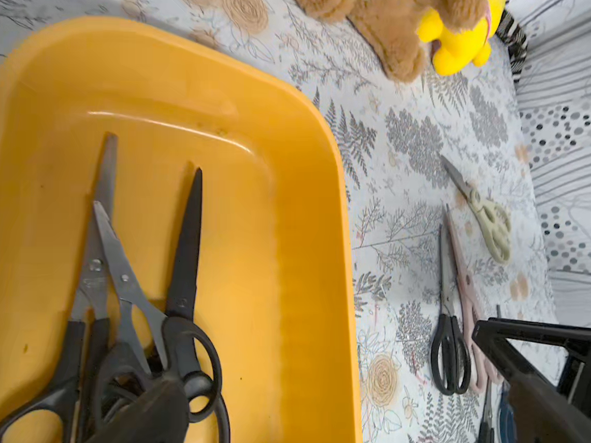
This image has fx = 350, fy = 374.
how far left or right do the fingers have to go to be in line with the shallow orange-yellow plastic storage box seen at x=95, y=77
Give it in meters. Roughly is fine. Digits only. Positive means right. -0.12
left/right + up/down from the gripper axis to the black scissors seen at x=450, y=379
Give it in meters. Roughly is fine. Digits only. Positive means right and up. 0.12, -0.24
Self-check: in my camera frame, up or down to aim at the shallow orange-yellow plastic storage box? up
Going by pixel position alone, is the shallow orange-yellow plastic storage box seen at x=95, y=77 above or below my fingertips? above
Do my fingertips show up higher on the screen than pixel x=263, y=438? yes
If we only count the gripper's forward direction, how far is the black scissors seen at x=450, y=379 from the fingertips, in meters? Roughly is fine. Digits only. 0.19
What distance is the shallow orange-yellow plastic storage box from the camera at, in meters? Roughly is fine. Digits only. 0.17
